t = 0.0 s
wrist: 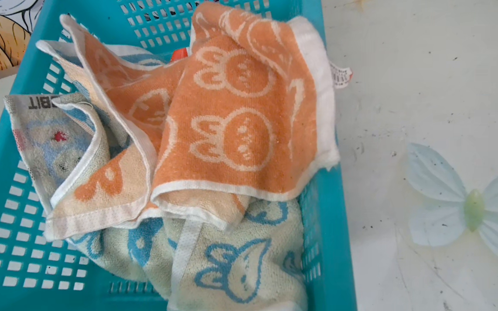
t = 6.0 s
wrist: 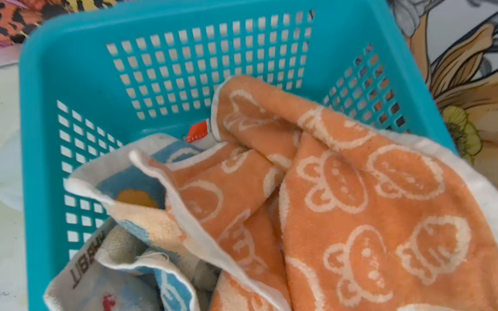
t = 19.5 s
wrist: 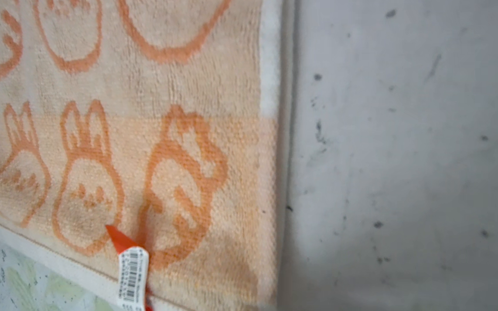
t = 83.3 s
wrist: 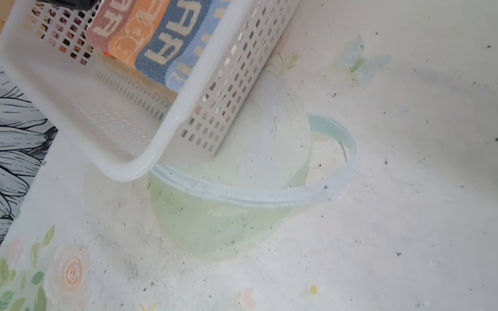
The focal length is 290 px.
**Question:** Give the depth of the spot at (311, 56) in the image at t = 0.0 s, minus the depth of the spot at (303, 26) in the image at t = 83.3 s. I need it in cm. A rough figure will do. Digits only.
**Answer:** -13

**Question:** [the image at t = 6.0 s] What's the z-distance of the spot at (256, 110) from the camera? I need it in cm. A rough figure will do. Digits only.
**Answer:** 26

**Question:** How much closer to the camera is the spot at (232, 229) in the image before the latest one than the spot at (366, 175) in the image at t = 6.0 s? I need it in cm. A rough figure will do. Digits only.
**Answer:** 11

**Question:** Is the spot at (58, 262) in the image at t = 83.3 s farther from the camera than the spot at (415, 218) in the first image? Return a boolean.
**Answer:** True

